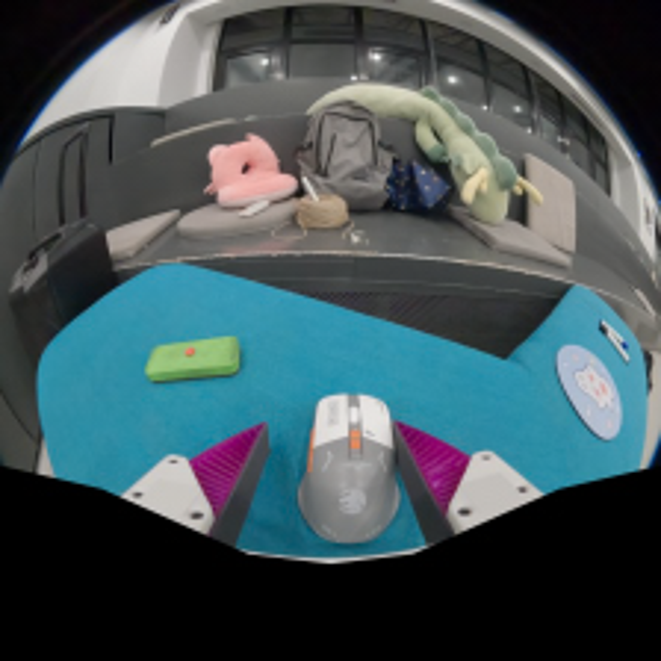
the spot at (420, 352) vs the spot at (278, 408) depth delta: 7 centimetres
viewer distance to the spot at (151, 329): 31 centimetres
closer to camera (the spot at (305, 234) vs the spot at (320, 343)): The spot at (320, 343)
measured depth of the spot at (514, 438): 19 centimetres
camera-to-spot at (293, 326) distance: 33 centimetres
